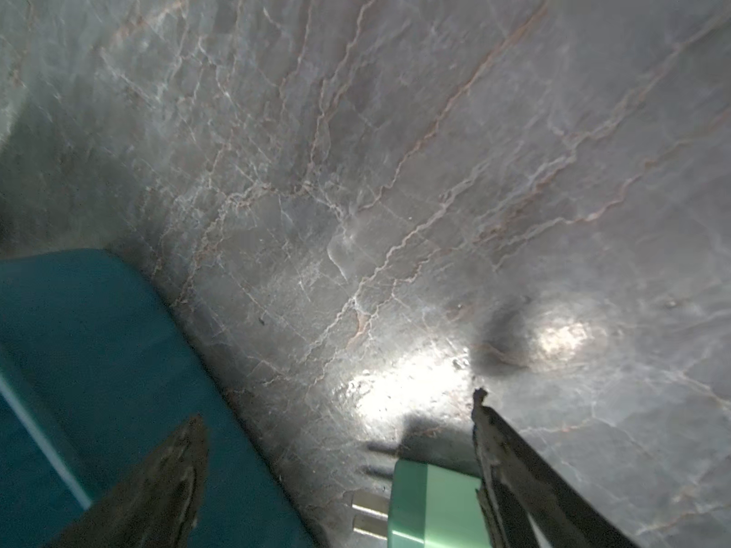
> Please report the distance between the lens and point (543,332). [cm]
Point (543,332) sits about 10.4 cm away.
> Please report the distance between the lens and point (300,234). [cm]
Point (300,234) sits about 11.5 cm away.
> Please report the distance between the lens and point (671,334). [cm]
Point (671,334) sits about 9.6 cm away.
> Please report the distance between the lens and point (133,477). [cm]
Point (133,477) sits about 6.6 cm away.
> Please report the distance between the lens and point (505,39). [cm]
Point (505,39) sits about 8.4 cm away.
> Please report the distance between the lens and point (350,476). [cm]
Point (350,476) sits about 14.7 cm away.
